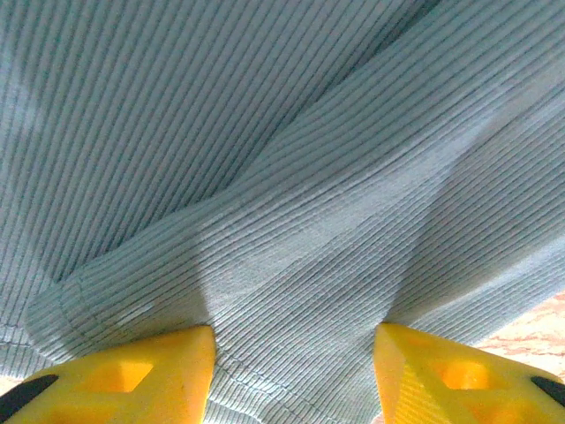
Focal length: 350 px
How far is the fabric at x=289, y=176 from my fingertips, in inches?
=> around 2.0 inches
